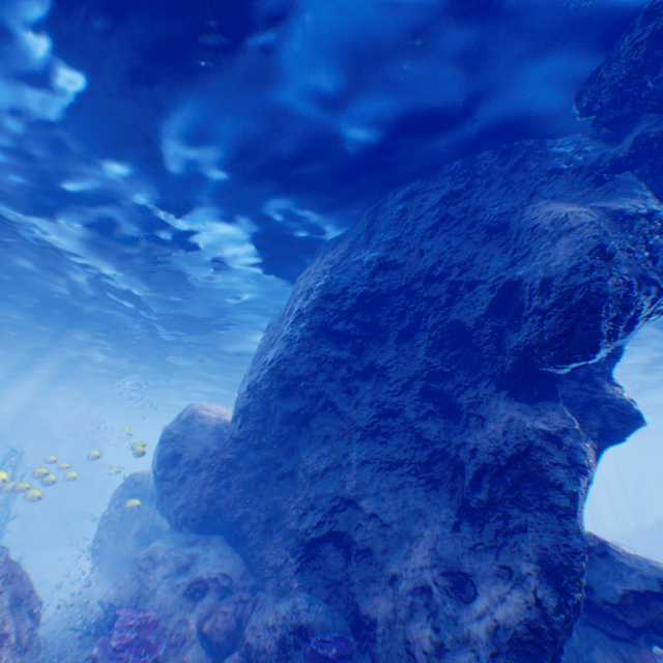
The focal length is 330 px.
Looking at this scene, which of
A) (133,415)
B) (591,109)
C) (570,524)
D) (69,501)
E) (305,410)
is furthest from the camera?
(133,415)

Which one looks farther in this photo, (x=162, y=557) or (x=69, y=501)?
(x=69, y=501)

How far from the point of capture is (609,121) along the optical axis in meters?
5.82

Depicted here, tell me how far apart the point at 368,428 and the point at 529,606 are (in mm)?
3781

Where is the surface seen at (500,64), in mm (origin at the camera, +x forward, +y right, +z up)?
(5504, 2812, 4429)

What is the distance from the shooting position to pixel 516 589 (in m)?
4.58

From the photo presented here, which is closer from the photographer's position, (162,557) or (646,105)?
(646,105)

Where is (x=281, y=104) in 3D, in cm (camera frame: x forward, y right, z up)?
(616, -93, 423)

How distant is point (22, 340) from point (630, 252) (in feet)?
81.9

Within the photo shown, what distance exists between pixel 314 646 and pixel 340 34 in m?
9.81

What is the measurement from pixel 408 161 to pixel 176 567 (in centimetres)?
1114

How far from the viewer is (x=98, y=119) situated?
21.3ft

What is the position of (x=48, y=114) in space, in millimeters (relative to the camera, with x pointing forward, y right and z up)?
(6426, -5492, 4207)

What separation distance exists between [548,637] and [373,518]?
3.01 metres

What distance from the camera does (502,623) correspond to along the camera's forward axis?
4367 mm

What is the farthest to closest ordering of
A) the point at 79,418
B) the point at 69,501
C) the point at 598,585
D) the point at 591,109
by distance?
the point at 79,418, the point at 69,501, the point at 591,109, the point at 598,585

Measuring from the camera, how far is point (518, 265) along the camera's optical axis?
605cm

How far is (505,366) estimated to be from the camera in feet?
19.7

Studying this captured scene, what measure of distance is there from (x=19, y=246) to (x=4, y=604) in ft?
31.5

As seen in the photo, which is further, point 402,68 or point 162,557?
point 162,557

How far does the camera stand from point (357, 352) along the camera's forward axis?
8.00m

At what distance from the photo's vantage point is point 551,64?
5488 mm

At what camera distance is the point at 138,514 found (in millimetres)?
13164
